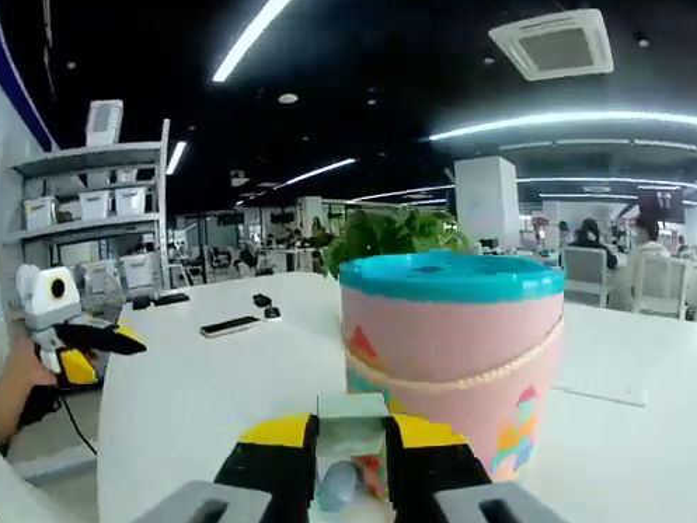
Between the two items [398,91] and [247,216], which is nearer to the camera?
[398,91]

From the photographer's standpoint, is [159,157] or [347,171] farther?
[347,171]

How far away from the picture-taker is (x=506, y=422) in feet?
0.525

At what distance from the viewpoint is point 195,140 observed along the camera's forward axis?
3.892 m

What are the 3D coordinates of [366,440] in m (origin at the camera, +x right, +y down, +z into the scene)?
(0.009, 0.079, 0.112)

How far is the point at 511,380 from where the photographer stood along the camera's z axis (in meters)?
0.155

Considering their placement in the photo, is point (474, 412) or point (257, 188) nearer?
point (474, 412)

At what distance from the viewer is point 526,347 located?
0.155 meters

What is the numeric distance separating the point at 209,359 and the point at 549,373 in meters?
0.576

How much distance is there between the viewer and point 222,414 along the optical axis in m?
0.339

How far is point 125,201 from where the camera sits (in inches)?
70.54

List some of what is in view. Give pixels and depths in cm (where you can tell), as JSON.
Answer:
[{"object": "pink toy bucket", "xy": [459, 361], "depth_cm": 15.9}, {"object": "pale green block", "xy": [352, 428], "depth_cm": 10.9}, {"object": "white table", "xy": [654, 418]}]

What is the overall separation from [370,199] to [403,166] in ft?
3.032

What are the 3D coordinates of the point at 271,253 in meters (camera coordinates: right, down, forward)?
(-1.712, -0.200, 6.413)

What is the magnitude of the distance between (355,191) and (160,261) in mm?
4266

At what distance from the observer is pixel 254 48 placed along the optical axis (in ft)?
6.720

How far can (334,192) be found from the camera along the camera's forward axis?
224.68 inches

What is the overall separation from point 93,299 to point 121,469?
80.64 inches
